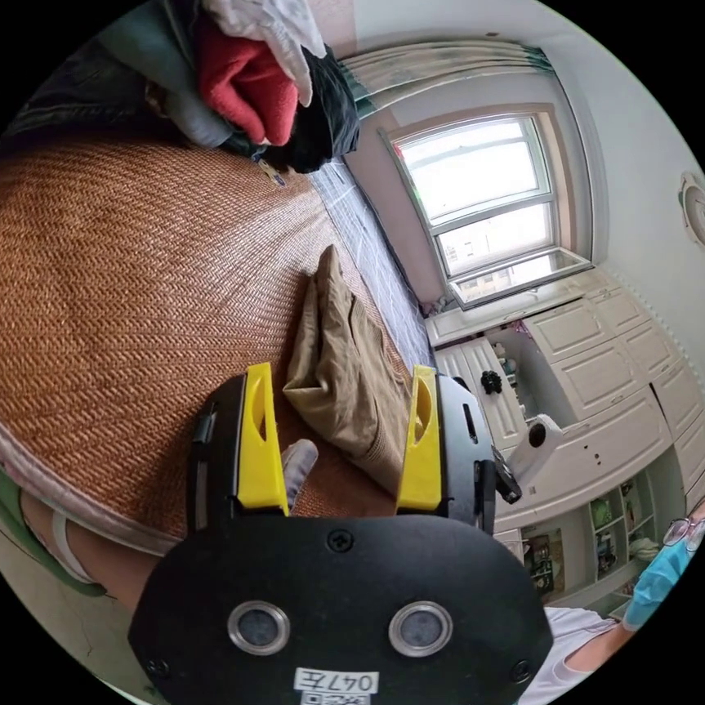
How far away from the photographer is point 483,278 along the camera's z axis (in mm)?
4075

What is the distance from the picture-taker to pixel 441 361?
3.458m

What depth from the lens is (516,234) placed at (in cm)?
366.4

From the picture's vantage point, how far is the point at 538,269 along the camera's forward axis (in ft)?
11.646

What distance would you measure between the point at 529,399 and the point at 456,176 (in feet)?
13.243

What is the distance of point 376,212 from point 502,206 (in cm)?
249.8

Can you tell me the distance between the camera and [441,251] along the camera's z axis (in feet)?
13.184

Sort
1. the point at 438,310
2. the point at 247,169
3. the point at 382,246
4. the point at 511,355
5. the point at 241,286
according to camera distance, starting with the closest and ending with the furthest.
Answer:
1. the point at 241,286
2. the point at 247,169
3. the point at 382,246
4. the point at 511,355
5. the point at 438,310

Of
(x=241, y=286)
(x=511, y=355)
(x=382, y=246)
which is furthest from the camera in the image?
(x=511, y=355)

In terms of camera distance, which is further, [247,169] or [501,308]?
[501,308]

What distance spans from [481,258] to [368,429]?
502.8 cm

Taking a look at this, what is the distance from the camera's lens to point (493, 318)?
11.017 ft

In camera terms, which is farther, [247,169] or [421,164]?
[421,164]

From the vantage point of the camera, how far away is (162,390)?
0.176 meters

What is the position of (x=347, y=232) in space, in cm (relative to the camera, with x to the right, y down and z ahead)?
(-2.4, -69.9, 124.2)

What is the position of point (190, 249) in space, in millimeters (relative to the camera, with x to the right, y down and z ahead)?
(-208, -137, 237)

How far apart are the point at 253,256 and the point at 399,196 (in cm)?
369.9

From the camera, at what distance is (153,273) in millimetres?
183

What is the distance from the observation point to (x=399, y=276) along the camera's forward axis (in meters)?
3.564

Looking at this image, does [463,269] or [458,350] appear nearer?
[458,350]

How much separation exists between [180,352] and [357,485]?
0.441 meters

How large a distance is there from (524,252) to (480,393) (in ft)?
11.457

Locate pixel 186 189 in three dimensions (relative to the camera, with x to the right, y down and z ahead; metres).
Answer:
(-0.241, -0.246, 0.235)
